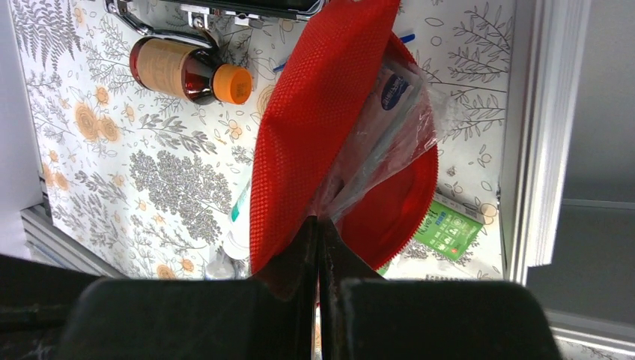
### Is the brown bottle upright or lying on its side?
Lying on its side

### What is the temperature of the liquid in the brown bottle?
Cannot be determined from the photo

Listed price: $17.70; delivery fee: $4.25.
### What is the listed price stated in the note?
The listed price stated is $17.70.

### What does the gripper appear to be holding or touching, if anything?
The gripper appears to be touching the red mesh-textured item with clear plastic inside it.

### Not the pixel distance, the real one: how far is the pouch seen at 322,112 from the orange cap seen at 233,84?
approximately 0.168 m

